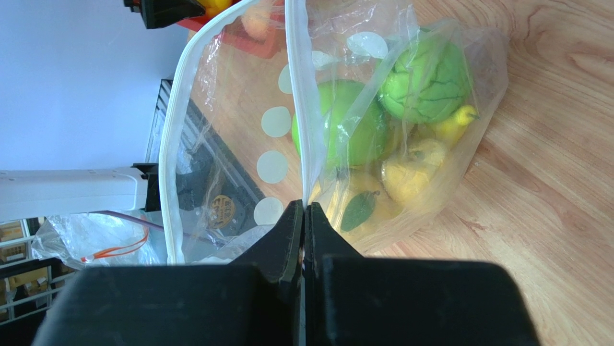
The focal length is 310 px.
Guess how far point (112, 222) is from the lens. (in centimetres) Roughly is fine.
71 centimetres
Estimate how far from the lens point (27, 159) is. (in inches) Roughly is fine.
26 inches
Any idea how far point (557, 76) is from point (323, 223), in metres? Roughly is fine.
0.25 metres
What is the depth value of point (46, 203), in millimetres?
388 millimetres
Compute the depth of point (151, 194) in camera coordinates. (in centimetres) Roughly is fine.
48 centimetres
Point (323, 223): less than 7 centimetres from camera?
No
